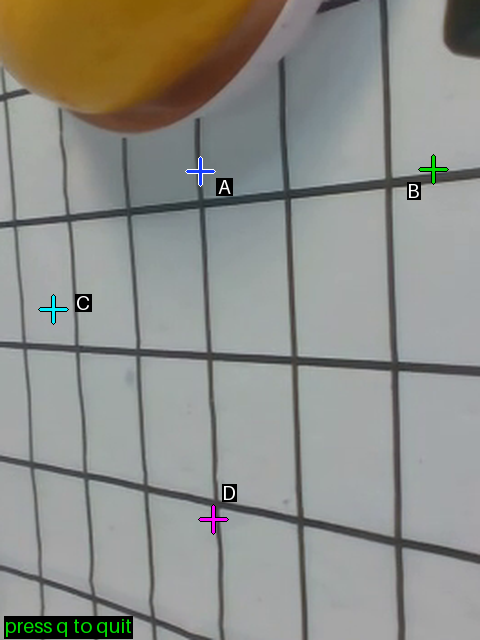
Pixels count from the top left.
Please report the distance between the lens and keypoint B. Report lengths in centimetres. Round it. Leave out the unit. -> 28
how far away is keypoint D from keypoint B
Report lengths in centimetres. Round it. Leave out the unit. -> 15
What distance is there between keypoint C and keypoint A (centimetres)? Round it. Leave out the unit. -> 11
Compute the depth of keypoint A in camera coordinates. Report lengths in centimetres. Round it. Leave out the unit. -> 35
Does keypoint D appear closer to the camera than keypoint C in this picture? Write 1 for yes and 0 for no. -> 1
